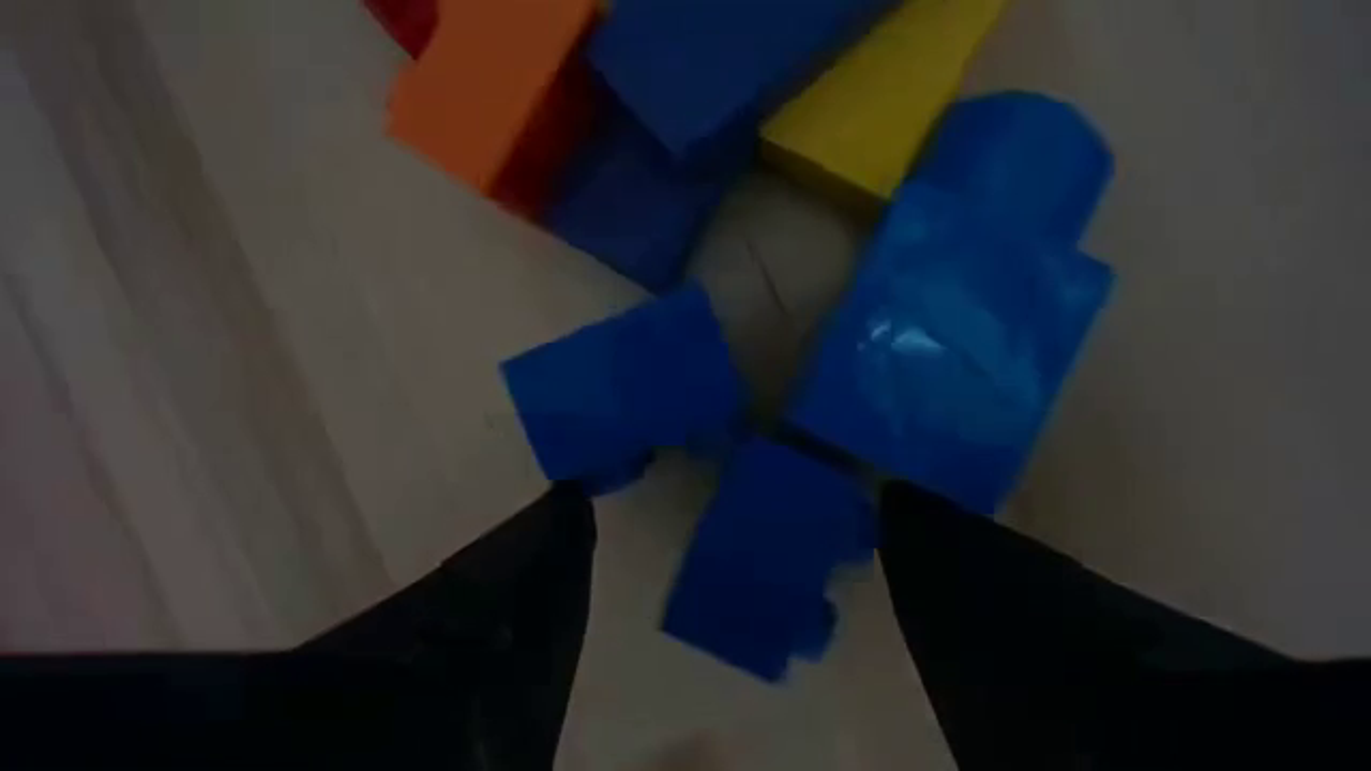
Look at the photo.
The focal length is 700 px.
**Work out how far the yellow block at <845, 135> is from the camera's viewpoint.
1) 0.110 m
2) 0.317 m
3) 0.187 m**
1

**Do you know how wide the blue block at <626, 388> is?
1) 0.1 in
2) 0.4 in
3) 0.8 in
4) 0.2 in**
3

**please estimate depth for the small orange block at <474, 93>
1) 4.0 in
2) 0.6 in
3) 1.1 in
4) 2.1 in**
1

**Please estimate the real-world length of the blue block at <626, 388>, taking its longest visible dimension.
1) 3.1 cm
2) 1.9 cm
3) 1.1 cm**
1

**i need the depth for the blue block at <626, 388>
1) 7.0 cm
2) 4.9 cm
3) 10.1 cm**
3

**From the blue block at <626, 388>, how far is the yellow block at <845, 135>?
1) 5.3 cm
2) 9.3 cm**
1

